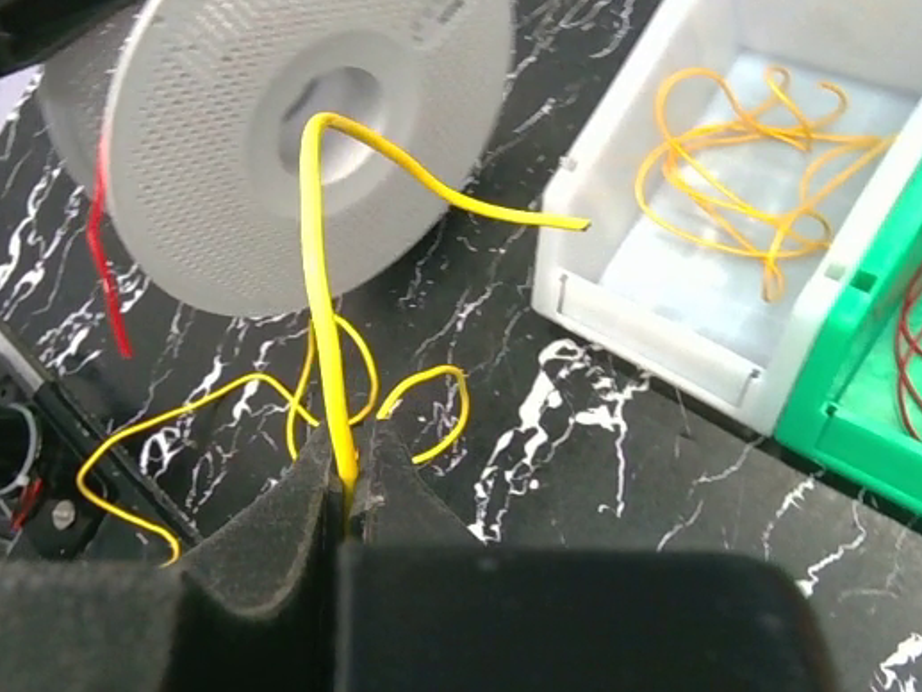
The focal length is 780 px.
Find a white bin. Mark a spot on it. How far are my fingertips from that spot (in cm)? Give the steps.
Where the fingertips would meet: at (356, 435), depth ≈ 14.9 cm
White bin: at (881, 22), depth ≈ 31.3 cm
Ahead = object depth - fingertip depth = 31.3 - 14.9 = 16.4 cm
Right of the fingertips ≈ 20.6 cm
Down from the fingertips ≈ -14.9 cm
Straight-line distance = sqrt(ahead^2 + right^2 + down^2) = sqrt(16.4^2 + 20.6^2 + (-14.9)^2) = 30.3 cm
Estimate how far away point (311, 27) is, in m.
0.282
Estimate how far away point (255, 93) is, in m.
0.286
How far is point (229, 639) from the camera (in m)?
0.044
